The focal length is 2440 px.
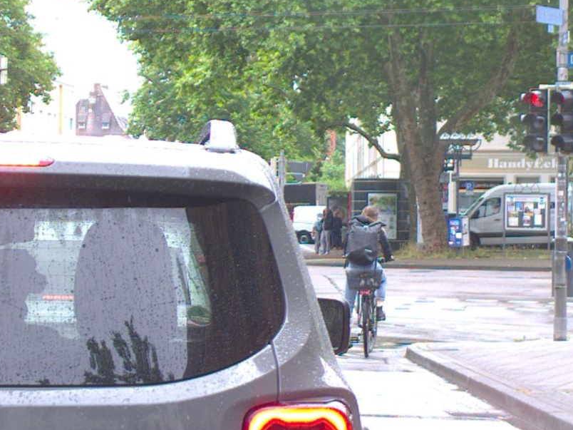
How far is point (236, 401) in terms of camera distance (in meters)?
4.48

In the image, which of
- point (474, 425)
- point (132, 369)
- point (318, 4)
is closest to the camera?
point (132, 369)

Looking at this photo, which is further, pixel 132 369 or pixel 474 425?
pixel 474 425

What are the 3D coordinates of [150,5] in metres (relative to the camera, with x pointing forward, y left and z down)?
(74.76, 4.18, -6.38)

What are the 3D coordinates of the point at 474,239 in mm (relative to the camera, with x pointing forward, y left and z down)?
(76303, -5854, 768)

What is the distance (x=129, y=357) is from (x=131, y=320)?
0.10 meters

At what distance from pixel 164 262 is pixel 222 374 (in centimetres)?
24

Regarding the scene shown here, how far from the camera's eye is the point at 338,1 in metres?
71.1

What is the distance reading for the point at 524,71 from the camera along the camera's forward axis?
77.9m

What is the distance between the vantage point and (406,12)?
7867 centimetres

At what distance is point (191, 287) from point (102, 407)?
27cm

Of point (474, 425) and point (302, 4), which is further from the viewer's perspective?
point (302, 4)

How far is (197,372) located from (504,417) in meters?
14.9

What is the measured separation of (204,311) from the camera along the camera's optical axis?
449cm

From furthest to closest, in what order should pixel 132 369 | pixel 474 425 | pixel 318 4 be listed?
pixel 318 4, pixel 474 425, pixel 132 369

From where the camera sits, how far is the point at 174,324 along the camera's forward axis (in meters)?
4.39

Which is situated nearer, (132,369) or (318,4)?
(132,369)

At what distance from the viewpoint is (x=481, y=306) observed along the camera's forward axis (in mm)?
37923

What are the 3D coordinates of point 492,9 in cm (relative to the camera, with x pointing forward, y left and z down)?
(7205, -605, -599)

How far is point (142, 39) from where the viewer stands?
74.7 metres

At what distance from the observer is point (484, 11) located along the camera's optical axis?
249ft

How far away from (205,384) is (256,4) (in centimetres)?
6739

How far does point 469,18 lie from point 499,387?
177 feet
